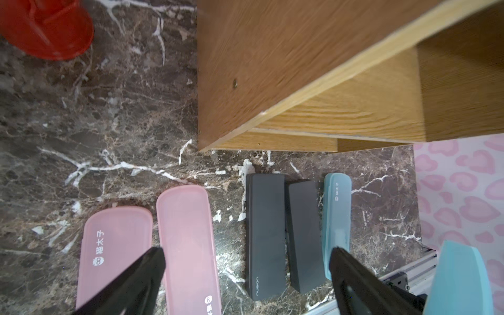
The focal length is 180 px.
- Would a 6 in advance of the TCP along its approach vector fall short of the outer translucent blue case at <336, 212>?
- Yes.
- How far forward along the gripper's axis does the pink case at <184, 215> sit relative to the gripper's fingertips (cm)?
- 13.0 cm.
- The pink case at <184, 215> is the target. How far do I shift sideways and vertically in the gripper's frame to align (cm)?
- The alignment correction needed for the pink case at <184, 215> in the gripper's own frame is 8.9 cm to the left and 9.9 cm down.
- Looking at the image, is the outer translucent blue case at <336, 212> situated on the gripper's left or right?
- For the outer translucent blue case at <336, 212>, it's right.
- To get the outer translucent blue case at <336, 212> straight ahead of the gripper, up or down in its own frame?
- To aim directly at the outer translucent blue case at <336, 212>, the end effector must shift, in its own frame, down.
